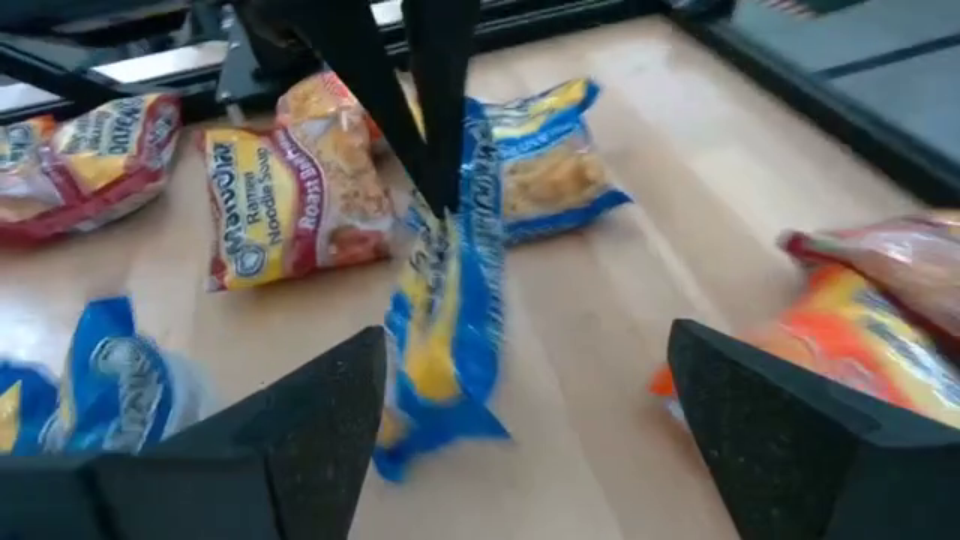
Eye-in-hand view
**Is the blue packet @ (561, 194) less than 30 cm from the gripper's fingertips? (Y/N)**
Y

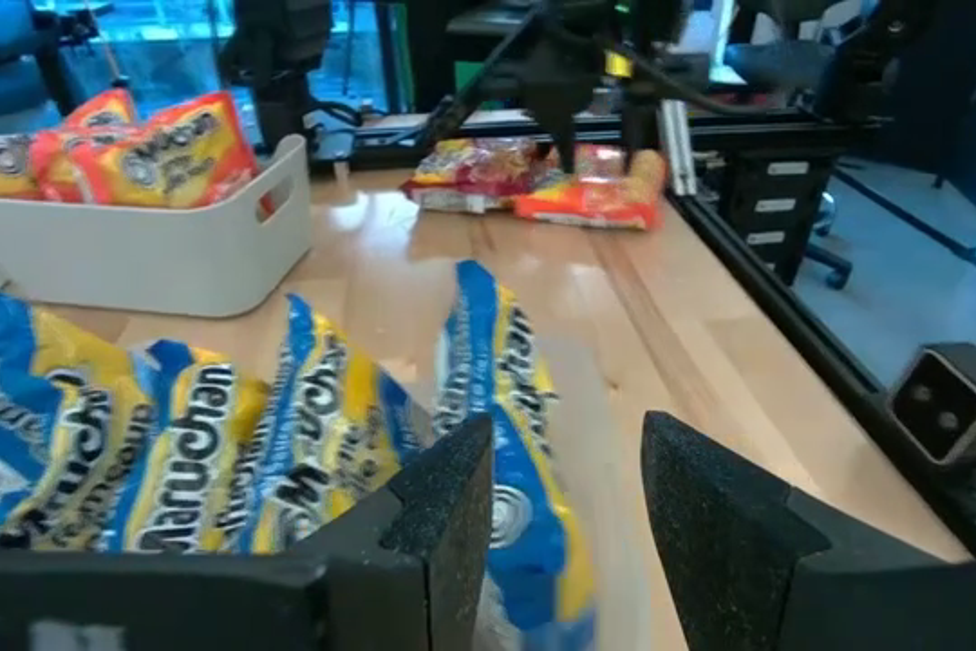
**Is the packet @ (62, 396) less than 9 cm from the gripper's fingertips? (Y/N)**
N

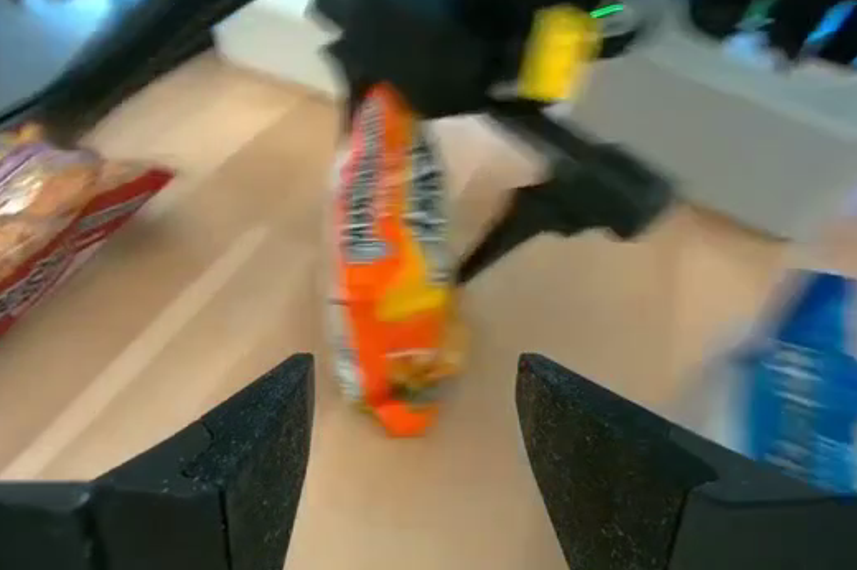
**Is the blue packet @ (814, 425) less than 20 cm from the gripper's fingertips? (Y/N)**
Y

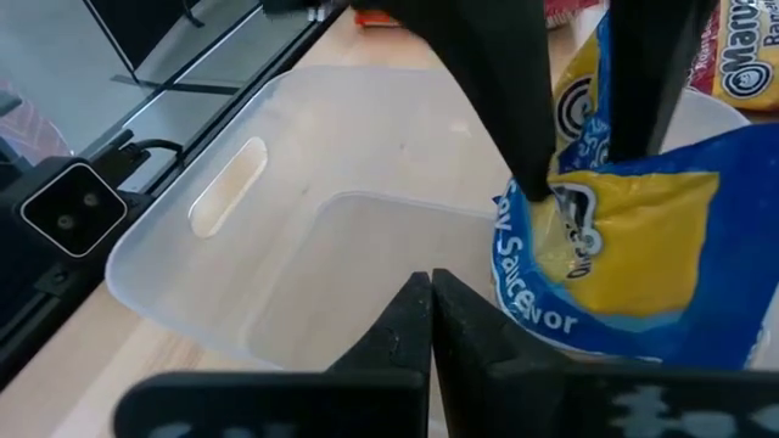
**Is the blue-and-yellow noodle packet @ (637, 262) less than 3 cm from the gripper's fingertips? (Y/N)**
N

